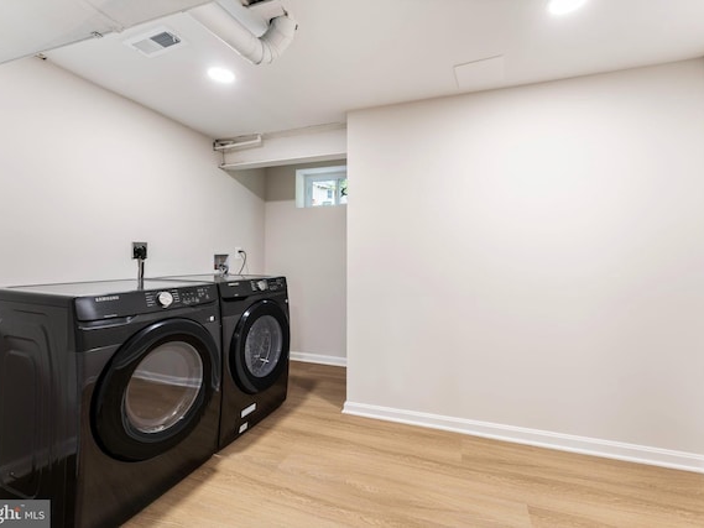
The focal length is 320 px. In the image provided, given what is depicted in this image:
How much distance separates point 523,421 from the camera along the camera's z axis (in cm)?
199

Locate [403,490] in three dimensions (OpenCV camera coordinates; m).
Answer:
(0.26, 1.13, 1.59)

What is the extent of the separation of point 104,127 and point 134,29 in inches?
32.7

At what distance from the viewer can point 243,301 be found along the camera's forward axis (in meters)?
2.06

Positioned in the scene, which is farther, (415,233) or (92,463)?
(415,233)

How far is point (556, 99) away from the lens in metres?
1.93

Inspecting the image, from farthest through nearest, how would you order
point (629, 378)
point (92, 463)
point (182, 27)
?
1. point (629, 378)
2. point (182, 27)
3. point (92, 463)

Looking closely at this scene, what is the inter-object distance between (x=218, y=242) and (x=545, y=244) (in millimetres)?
2698

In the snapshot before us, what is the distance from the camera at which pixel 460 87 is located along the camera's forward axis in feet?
6.67

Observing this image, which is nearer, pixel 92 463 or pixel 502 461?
pixel 92 463

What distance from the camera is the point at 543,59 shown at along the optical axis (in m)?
1.73

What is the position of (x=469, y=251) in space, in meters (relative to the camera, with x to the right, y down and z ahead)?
(0.79, -0.08, 2.11)

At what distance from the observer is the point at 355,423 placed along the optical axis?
2.24 metres

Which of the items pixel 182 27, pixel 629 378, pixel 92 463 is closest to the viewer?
pixel 92 463

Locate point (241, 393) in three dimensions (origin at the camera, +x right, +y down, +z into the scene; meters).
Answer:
(-0.70, 0.83, 2.05)

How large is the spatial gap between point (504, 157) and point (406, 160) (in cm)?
64

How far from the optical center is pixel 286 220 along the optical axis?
145 inches

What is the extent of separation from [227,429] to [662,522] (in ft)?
7.20

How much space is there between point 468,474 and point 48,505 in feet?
6.11

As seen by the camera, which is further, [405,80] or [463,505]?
[405,80]

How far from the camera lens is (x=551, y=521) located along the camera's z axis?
4.55ft

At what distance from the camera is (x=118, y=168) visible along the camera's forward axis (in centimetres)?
219

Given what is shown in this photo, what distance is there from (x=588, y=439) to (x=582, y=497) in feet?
1.51
